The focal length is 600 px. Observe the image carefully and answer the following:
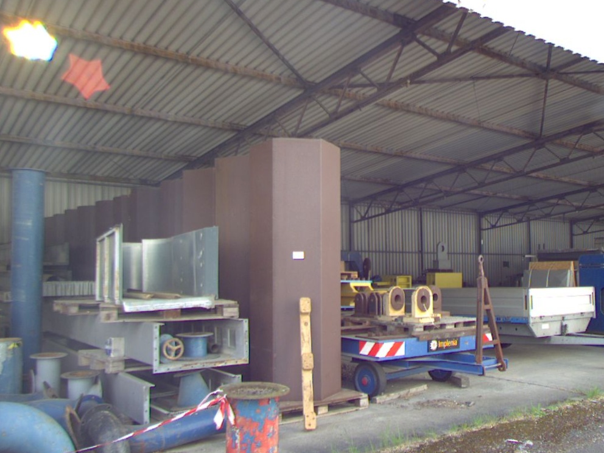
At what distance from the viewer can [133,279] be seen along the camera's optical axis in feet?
24.5

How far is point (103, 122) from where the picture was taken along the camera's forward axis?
45.6 feet

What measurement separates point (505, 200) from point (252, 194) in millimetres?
21581

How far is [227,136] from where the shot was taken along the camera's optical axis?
49.7 ft

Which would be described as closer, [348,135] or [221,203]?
[221,203]

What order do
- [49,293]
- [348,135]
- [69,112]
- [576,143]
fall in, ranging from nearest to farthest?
[49,293], [69,112], [348,135], [576,143]

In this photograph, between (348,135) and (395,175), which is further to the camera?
(395,175)

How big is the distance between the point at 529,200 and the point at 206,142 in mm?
15251

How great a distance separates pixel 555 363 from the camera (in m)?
8.69

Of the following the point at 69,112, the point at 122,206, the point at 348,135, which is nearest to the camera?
the point at 122,206

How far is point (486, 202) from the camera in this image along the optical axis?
1024 inches

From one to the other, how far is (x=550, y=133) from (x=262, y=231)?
1266 cm

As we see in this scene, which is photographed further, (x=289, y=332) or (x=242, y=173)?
(x=242, y=173)

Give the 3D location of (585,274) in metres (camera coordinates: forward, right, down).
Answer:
(11.19, 5.46, 0.88)

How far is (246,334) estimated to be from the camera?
555 centimetres

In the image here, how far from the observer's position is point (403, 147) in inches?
662

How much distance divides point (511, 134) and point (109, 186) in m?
11.6

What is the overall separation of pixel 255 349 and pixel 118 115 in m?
8.74

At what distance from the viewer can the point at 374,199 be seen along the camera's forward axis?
23.6 metres

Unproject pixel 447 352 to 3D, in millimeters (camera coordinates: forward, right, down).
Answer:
(7095, 1754, 1456)

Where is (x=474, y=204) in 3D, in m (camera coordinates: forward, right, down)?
(26.32, 7.67, -0.96)

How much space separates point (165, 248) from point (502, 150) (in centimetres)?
1272

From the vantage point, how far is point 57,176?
17486mm
